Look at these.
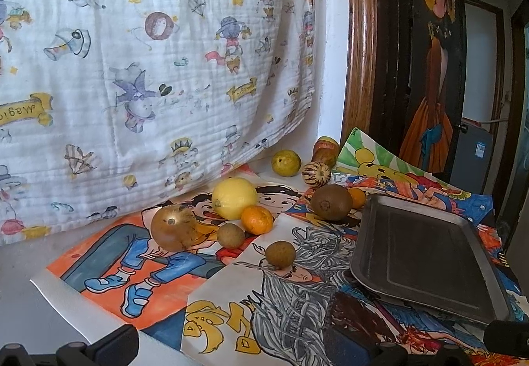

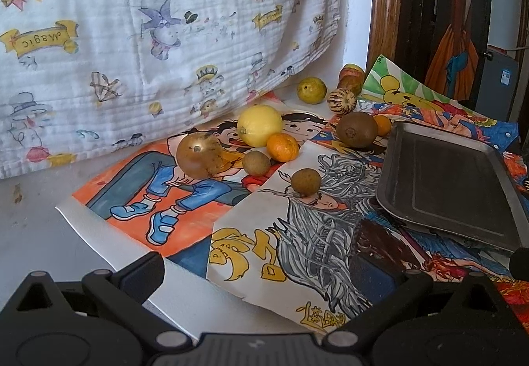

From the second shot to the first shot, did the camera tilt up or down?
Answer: up
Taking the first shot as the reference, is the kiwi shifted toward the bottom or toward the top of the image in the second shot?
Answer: toward the top
